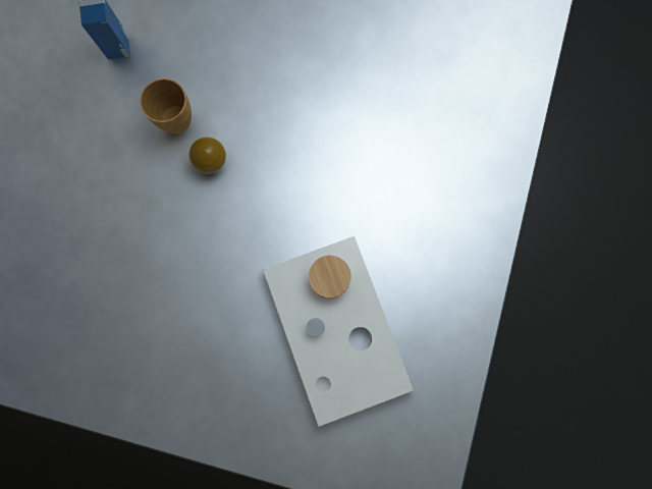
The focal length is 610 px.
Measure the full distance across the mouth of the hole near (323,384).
16 mm
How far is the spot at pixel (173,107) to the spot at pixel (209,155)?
89 mm
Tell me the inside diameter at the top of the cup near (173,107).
45 mm
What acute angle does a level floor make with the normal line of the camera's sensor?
81 deg
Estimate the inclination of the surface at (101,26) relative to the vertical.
2 deg
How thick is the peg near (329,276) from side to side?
44 mm
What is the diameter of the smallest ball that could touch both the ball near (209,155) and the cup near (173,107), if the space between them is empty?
20 mm
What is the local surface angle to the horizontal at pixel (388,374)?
0 deg
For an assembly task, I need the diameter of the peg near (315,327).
19 mm
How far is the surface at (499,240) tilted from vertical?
90 deg
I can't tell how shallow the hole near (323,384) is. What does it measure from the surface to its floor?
6 mm
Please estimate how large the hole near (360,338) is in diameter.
24 mm
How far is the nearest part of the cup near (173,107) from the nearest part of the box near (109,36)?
72 mm
